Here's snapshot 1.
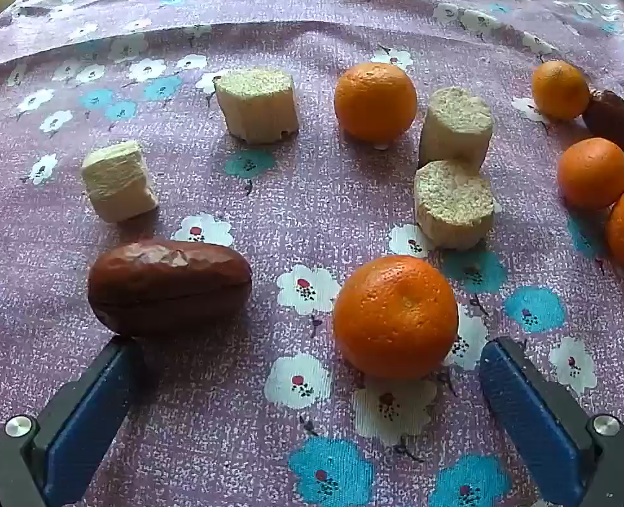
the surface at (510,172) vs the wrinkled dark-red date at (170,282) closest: The wrinkled dark-red date at (170,282)
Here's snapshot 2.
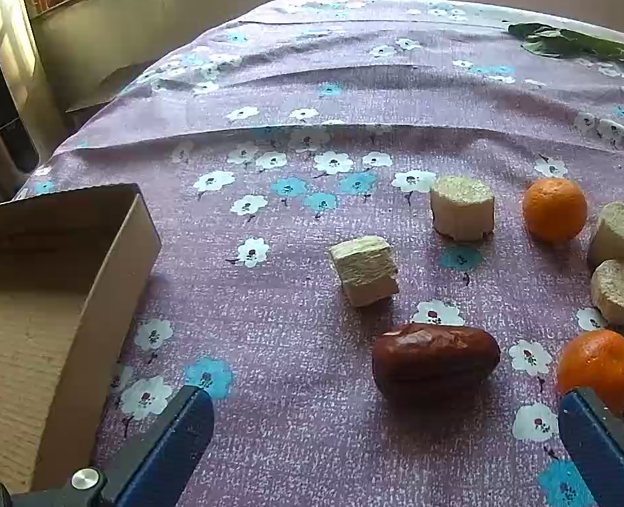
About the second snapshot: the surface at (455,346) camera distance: 131 mm
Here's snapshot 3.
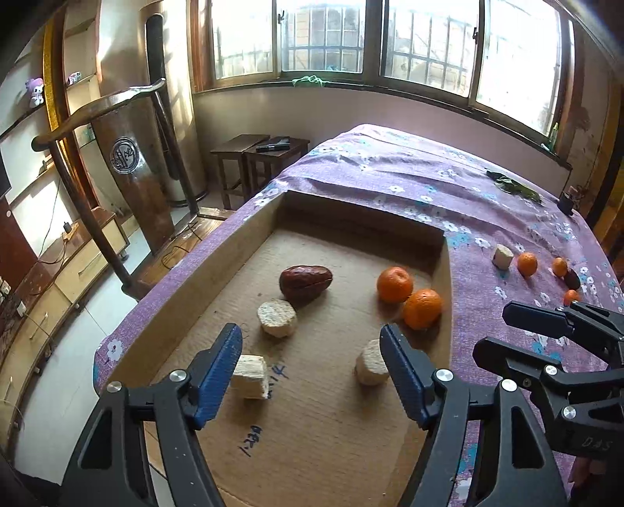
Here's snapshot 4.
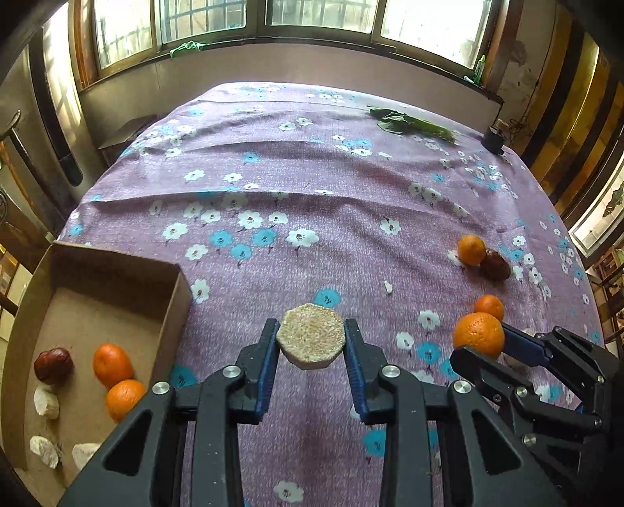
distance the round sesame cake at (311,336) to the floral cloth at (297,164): 240 mm
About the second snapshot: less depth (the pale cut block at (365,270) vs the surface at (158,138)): The pale cut block at (365,270)
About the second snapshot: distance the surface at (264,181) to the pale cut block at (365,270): 118 mm
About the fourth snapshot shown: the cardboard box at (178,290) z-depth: 145 mm
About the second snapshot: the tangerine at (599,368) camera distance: 114 mm
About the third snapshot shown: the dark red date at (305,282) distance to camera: 196 mm
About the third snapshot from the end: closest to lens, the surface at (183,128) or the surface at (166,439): The surface at (166,439)
